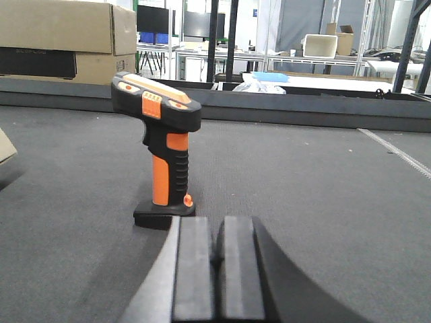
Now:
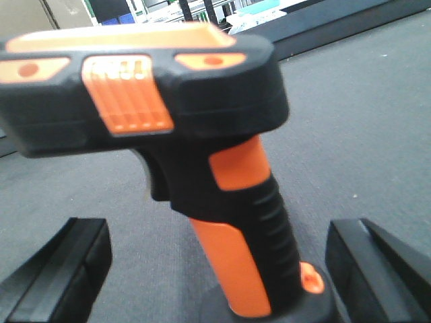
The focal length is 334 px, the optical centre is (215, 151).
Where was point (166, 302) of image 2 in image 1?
[122, 203]
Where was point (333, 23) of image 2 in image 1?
[292, 112]
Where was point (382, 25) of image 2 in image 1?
[325, 126]
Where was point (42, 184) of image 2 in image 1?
[64, 135]
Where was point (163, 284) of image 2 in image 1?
[124, 197]
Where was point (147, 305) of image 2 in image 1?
[113, 201]
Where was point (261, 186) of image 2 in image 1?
[181, 151]
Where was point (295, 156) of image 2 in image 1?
[219, 172]
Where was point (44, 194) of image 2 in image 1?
[64, 140]
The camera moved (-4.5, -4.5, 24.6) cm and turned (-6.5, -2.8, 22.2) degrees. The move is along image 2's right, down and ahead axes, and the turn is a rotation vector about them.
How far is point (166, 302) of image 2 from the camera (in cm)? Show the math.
In image 1: (122, 203)
Lens distortion: small
Corrected for the turn = (122, 203) rotated by (6.5, 2.8, -22.2) degrees = (159, 193)
Shift in y = 193 - 302 = -109 px
Pixels from centre = 193 - 151 = 42 px
Depth = (focal length × move down - pixels from centre × move ahead) / shift = (334 × (-4.5) - 42 × 24.6) / (-109) = (-1503 - 1033.2) / (-109) = -2536.2 / (-109) = 23.3 cm
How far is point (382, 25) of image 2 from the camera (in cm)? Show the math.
In image 1: (325, 126)
Lens distortion: small
Corrected for the turn = (325, 126) rotated by (6.5, 2.8, -22.2) degrees = (320, 43)
Shift in x = 320 - 382 = -62 px
Pixels from centre = 320 - 215 = 105 px
Depth = (focal length × move right - pixels from centre × move ahead) / shift = (334 × (-4.5) - 105 × 24.6) / (-62) = (-1503 - 2583) / (-62) = -4086 / (-62) = 65.9 cm
